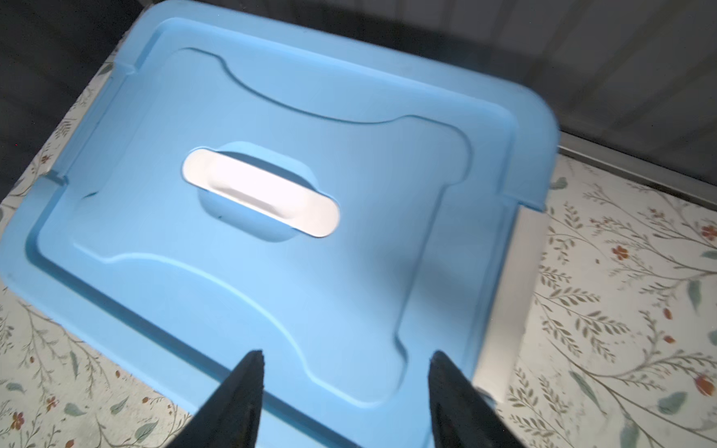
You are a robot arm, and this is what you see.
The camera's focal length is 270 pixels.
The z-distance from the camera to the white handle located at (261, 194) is 17 cm.
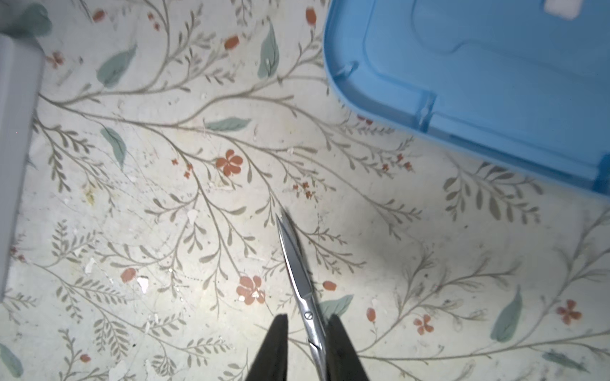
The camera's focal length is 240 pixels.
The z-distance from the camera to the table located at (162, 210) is 15 cm.
